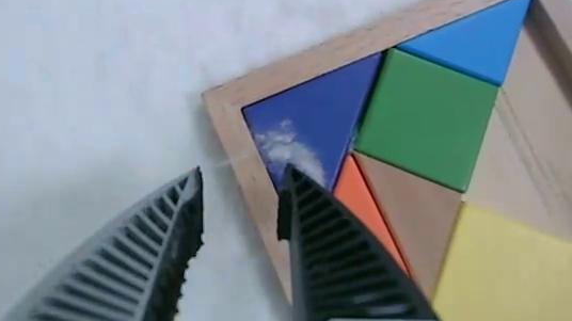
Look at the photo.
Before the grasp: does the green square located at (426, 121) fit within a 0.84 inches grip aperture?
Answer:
nope
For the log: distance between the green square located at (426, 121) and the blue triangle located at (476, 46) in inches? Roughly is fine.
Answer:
1 inch
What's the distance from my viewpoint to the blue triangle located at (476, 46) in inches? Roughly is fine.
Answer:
6 inches
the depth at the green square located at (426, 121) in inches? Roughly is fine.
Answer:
6 inches
